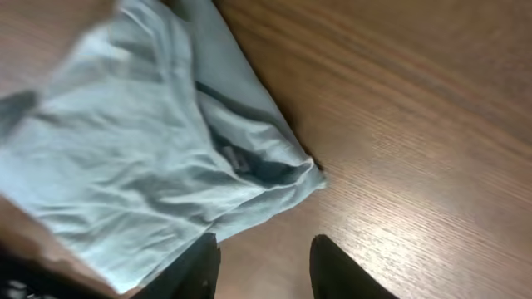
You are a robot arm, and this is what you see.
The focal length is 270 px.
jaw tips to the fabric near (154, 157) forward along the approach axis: 12.2 centimeters
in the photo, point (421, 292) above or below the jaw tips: below
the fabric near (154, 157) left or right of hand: left
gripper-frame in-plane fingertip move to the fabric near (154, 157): left 8.9 centimeters, then down 2.5 centimeters
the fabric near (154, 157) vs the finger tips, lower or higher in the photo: higher
